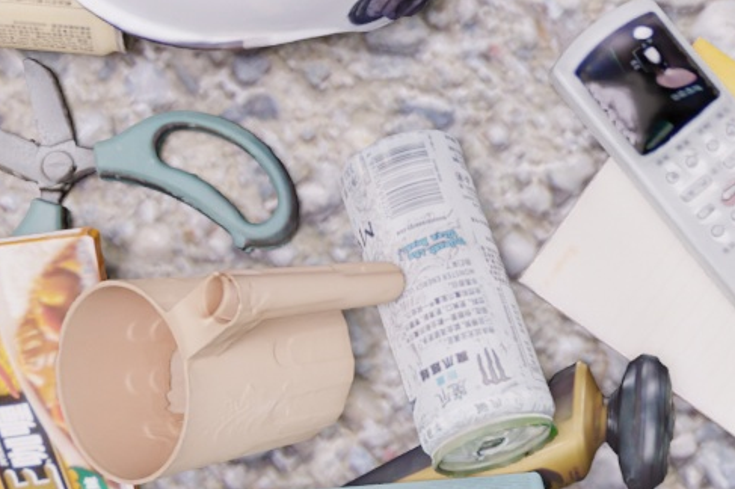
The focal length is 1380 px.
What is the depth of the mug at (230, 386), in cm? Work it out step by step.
Edges: (64, 320), (401, 294)
Physical span ~ 14.3 cm
Span in the image = sqrt((401 - 64)**2 + (320 - 294)**2) = 338 px
Depth = focal length * physical span / span in the image = 1380 * 14.3 / 338 = 58.4 cm
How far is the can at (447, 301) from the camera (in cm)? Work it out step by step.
Edges: (392, 134), (498, 467)
Physical span ~ 15.3 cm
Span in the image = sqrt((498 - 392)**2 + (467 - 134)**2) = 349 px
Depth = focal length * physical span / span in the image = 1380 * 15.3 / 349 = 60.5 cm
